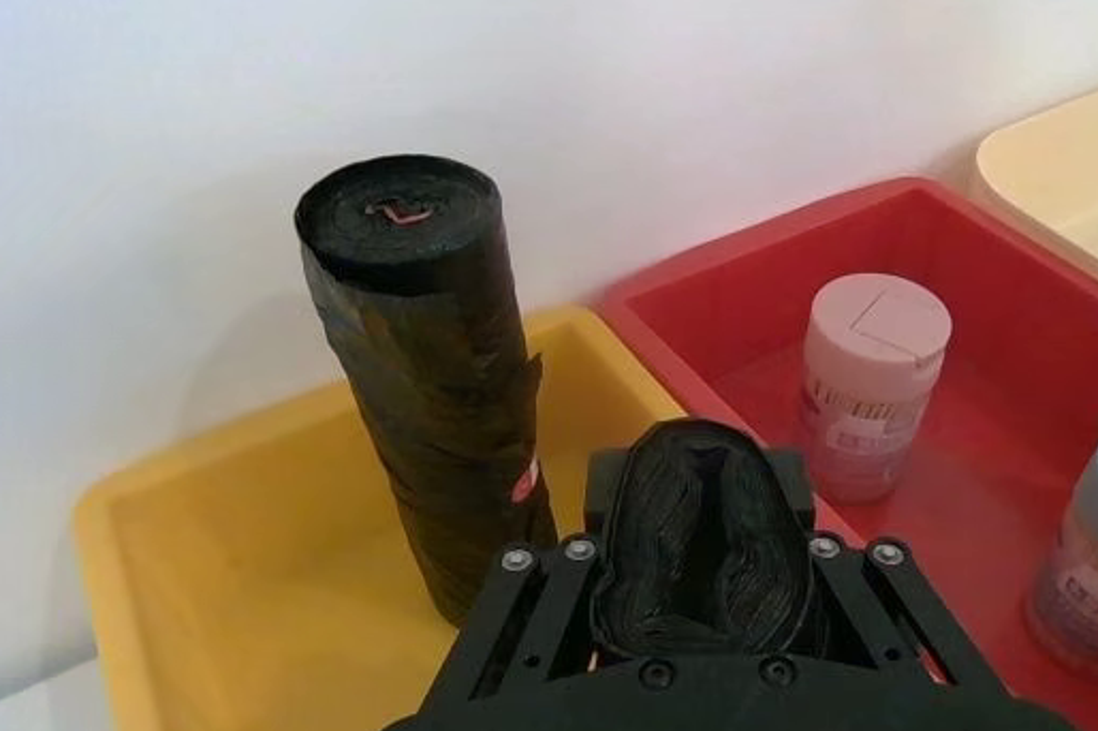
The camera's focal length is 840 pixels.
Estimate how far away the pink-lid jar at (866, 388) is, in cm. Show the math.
Physical span ≈ 4.6 cm
Edges: (804, 371), (926, 405)
Span in the image = √((926 - 804)² + (405 - 371)²) = 127 px
Distance = focal length × physical span / span in the image = 840 × 4.6 / 127 = 30.4 cm
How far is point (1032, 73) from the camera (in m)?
0.43
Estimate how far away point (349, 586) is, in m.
0.31
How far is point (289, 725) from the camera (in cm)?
27.6
